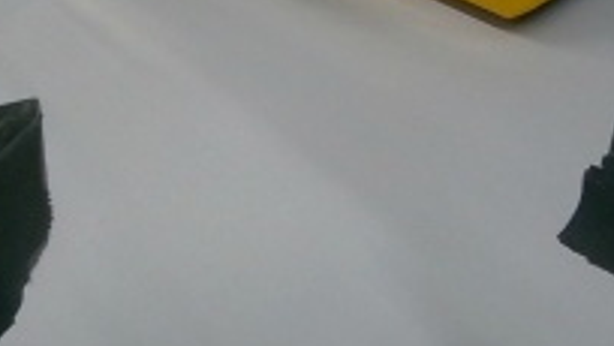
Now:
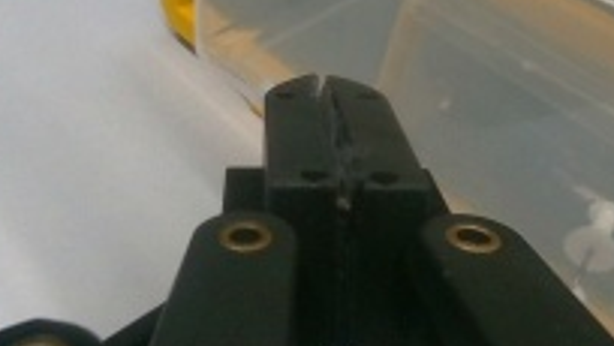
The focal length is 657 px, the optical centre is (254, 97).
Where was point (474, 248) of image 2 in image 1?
on the gripper
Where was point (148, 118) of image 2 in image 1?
out of view
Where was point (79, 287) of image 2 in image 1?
out of view
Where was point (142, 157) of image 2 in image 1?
out of view
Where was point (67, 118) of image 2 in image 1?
out of view
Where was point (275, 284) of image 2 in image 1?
on the gripper
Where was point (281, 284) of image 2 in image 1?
on the gripper
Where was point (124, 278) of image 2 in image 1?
out of view
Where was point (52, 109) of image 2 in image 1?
out of view
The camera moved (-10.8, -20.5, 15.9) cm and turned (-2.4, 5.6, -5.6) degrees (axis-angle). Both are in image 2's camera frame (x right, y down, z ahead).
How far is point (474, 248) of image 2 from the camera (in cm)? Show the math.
Same point in image 1: it moves with the camera, so can't triangulate
Depth by eye ~ 7.2 cm
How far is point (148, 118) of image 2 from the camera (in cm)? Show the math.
Same point in image 1: out of view, so can't triangulate
Depth by eye ~ 30.5 cm
